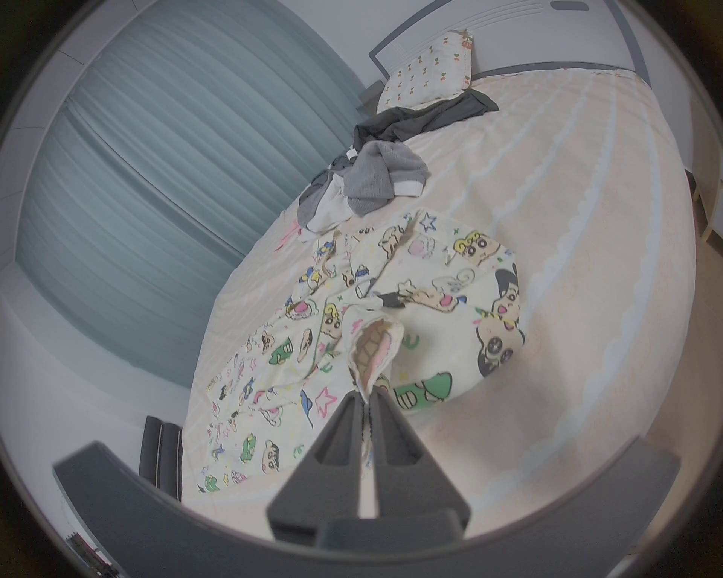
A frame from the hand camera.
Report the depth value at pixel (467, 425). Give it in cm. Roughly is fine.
11 cm
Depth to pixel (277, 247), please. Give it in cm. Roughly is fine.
69 cm
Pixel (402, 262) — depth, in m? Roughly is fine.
0.23 m
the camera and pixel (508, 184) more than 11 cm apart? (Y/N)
Y
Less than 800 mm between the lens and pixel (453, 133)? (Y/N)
Y
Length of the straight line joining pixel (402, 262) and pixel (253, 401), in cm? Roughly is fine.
31 cm
